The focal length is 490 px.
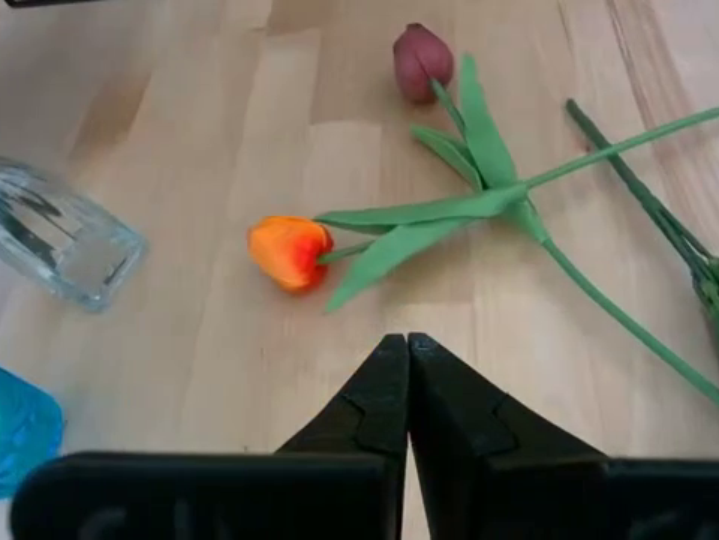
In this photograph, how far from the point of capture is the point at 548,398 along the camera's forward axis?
0.20 metres

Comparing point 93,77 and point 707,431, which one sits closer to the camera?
point 707,431

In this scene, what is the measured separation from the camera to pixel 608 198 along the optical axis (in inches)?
9.58

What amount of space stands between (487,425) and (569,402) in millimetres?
157

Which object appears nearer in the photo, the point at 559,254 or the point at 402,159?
the point at 559,254

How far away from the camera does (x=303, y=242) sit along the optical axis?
0.23 metres

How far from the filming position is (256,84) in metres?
0.35

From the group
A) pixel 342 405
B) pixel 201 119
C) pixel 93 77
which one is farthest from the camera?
pixel 93 77

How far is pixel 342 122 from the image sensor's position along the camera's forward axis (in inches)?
12.18

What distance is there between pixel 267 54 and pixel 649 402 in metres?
0.33

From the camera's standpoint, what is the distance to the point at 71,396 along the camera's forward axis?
25.3 centimetres

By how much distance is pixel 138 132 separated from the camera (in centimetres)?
35.0

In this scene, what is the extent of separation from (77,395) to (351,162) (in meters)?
0.20

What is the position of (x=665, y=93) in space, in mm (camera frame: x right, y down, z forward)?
(167, -96, 268)

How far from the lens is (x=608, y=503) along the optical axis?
0.116 feet

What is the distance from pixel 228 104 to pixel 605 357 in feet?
0.94

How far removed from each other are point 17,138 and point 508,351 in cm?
40.5

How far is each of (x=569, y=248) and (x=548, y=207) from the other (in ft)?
0.08

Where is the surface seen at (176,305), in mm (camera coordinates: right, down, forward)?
(-102, 20, 267)

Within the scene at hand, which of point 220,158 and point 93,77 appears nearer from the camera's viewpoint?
point 220,158

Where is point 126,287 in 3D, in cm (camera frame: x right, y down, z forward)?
(-13.8, 1.0, 28.2)

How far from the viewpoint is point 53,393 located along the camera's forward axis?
25.6cm

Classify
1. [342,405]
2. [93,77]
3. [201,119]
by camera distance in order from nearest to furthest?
[342,405] → [201,119] → [93,77]
